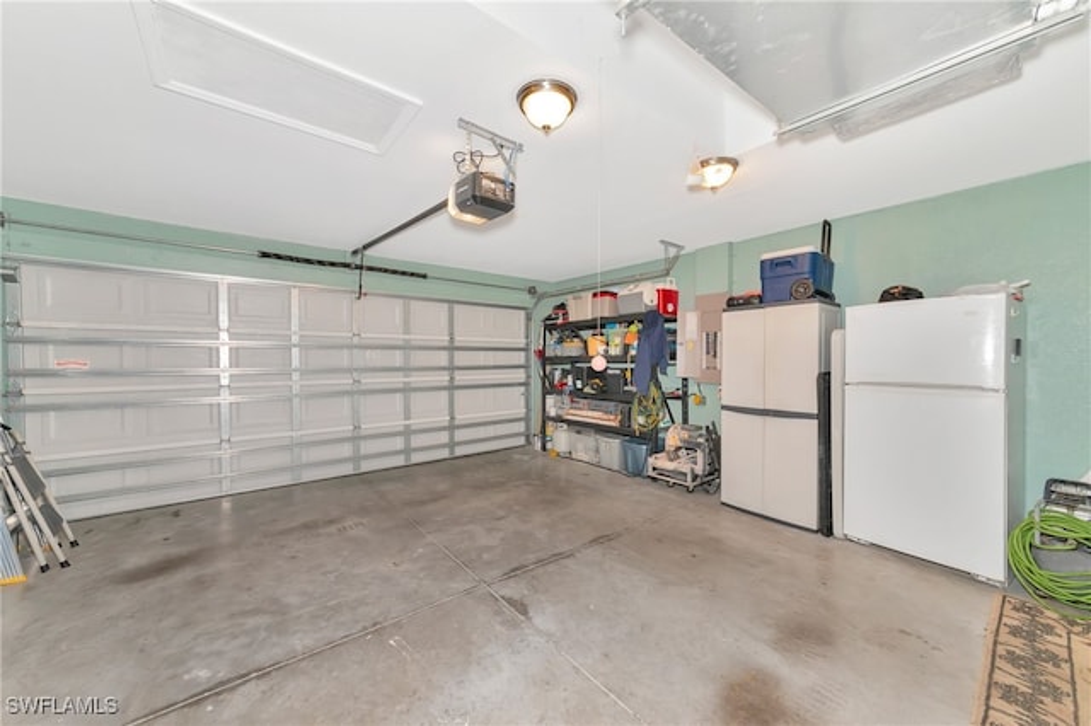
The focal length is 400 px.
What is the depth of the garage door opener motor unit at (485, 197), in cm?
234.2
